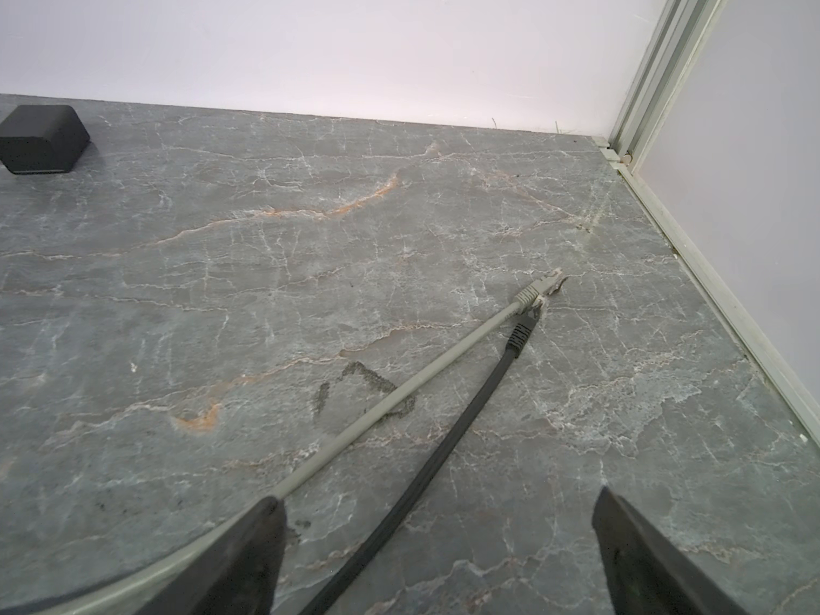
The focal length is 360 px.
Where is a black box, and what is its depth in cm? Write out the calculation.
Pixel: (41, 138)
Edges: (37, 105), (37, 173)
Apparent size = 173 - 105 = 68 px
Actual size ≈ 5.0 cm
Distance = focal length × actual size / apparent size = 360 × 5.0 / 68 = 26.5 cm
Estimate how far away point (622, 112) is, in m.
0.428
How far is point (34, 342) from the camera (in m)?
0.183
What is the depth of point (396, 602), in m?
0.134
